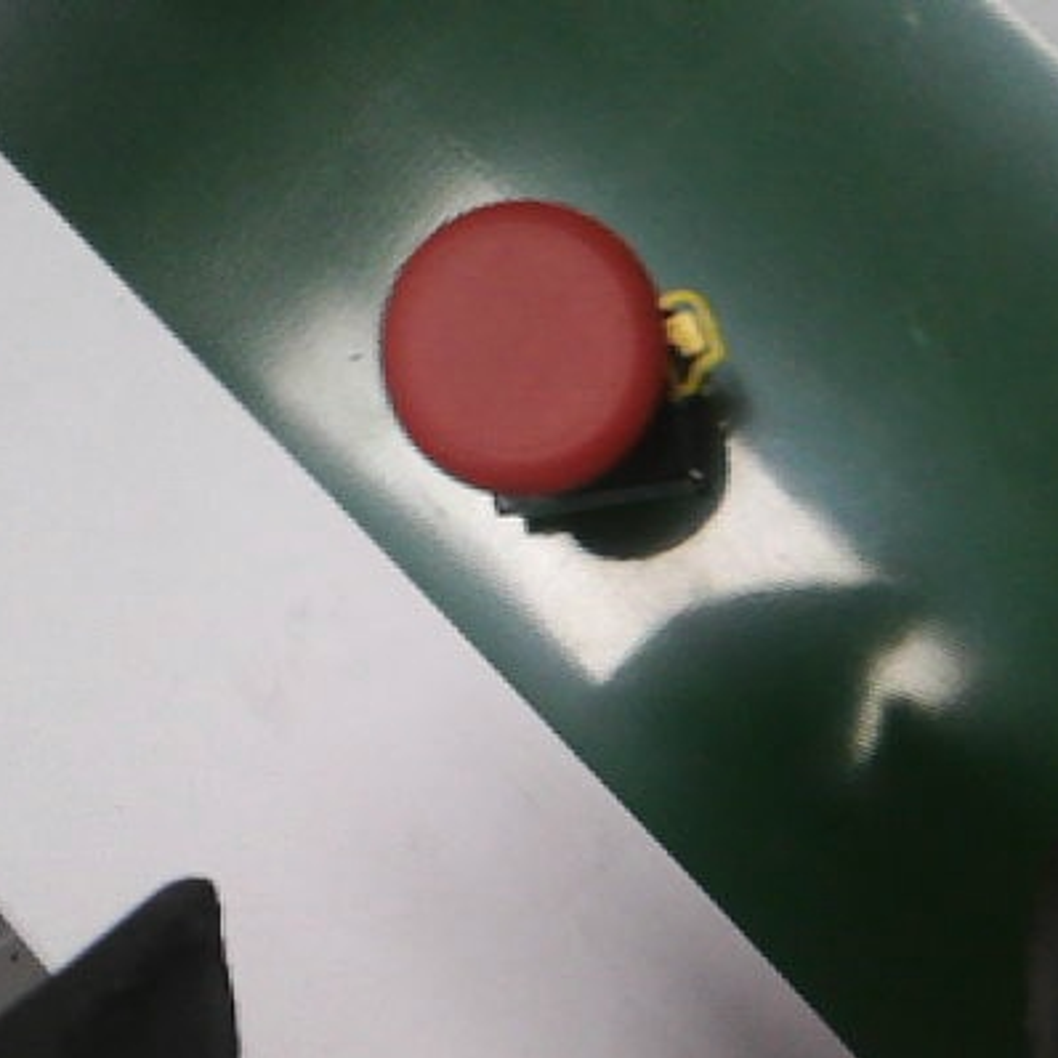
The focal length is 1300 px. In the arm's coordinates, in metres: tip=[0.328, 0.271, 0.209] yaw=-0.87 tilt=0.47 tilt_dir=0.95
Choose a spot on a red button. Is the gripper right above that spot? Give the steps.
Red button: pixel (522, 320)
Going straight down, the gripper lands at: (711, 860)
Gap right in the image ≈ -0.015 m
Gap up in the image ≈ 0.068 m
Image right, in the arm's axes = (cos(yaw), sin(yaw)) = (cos(-0.87), sin(-0.87)) = (0.645, -0.764)
Image up, in the arm's axes = (-sin(yaw), cos(yaw)) = (0.764, 0.645)
Move = gap right × image right + gap up × image up = -0.015 × (0.645, -0.764) + 0.068 × (0.764, 0.645) = (0.042, 0.055) m
Goal = tip + move = (0.328, 0.271) + (0.042, 0.055) = (0.370, 0.326) m
Distance to move = √(0.042² + 0.055²) = 0.069 m
Lined up (within 0.02 m)? 0.069 ≥ 0.02, so no
